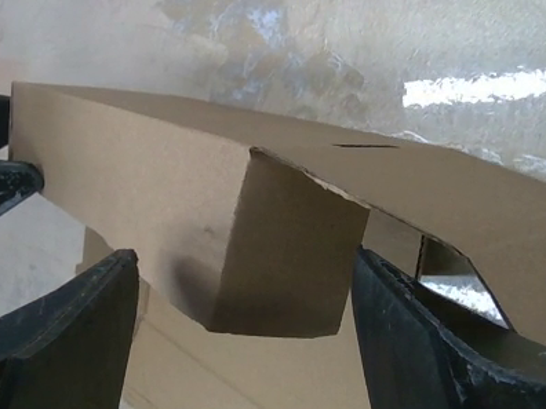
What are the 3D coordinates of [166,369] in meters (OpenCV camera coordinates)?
(-0.065, 0.100, 0.327)

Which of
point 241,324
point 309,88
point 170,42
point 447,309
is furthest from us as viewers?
point 170,42

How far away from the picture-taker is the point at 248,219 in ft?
0.450

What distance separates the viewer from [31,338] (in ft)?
0.273

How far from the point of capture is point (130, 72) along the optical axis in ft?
1.132

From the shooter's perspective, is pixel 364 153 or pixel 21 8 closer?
pixel 364 153

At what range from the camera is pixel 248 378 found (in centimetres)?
27.4

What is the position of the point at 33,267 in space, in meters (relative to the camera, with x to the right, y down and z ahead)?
(-0.216, 0.057, 0.479)

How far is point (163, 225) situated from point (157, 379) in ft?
0.683

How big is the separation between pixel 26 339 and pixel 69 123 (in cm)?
14.2

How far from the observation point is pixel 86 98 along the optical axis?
20.0 centimetres

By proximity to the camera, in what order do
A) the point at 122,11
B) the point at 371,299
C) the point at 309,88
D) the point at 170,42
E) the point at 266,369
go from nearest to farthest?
the point at 371,299 → the point at 309,88 → the point at 266,369 → the point at 170,42 → the point at 122,11

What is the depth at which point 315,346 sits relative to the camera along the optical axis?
0.796ft

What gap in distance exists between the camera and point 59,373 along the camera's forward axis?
0.285ft

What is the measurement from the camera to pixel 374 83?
0.703 feet

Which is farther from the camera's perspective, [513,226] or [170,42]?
[170,42]

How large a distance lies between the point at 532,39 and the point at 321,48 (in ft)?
0.285

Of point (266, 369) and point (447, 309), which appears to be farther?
point (266, 369)

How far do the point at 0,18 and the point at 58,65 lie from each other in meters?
0.151

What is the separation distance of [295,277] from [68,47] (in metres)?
0.337

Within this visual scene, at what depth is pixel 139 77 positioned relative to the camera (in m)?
0.337

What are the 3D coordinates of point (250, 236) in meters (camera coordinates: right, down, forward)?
(-0.006, 0.008, 0.139)

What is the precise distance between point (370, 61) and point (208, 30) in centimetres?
10.7
